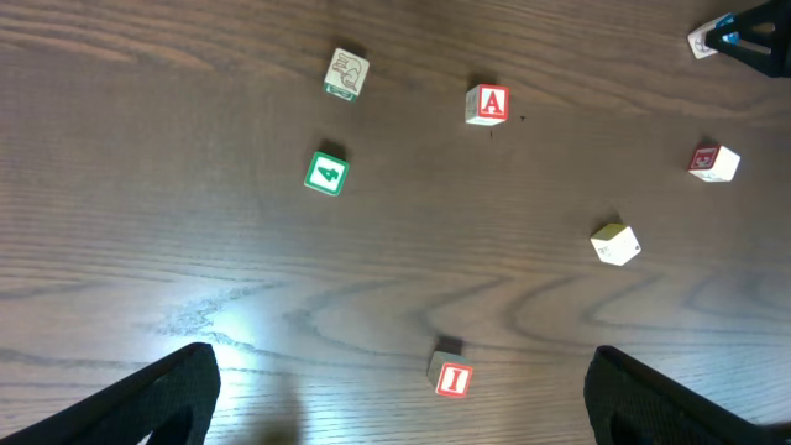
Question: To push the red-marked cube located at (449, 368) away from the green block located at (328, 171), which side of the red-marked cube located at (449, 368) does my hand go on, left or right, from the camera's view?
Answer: left

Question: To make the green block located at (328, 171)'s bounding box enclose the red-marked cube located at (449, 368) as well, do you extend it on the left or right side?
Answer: right

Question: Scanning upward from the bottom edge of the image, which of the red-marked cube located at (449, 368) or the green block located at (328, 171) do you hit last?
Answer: the green block

